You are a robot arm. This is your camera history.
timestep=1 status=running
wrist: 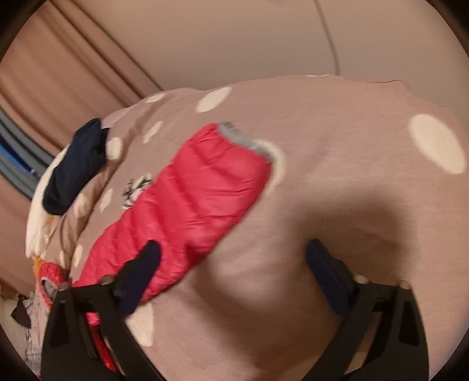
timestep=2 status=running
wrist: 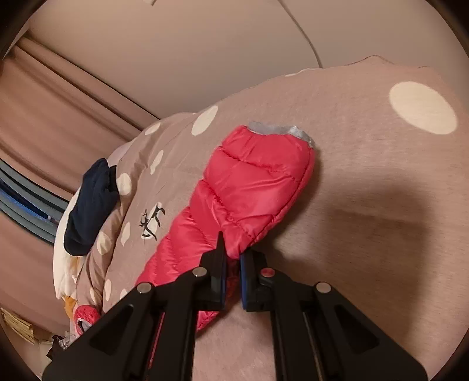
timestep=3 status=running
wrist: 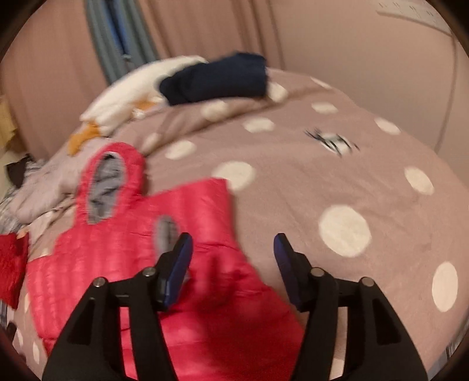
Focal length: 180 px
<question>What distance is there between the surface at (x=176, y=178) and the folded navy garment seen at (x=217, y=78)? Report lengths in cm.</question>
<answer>27.7</answer>
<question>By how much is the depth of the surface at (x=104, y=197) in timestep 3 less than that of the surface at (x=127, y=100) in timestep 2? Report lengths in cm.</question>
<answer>63.1</answer>
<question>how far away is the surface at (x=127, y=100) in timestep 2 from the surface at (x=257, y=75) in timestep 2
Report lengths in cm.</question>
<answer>92.0</answer>
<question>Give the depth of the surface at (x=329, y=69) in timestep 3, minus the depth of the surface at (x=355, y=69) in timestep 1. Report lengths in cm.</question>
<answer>37.4</answer>
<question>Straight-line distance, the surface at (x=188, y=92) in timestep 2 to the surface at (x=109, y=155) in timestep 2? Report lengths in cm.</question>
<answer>67.8</answer>
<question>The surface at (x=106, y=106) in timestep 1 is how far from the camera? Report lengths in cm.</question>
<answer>81.9</answer>
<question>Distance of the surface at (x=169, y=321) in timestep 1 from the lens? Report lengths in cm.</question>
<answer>14.1</answer>
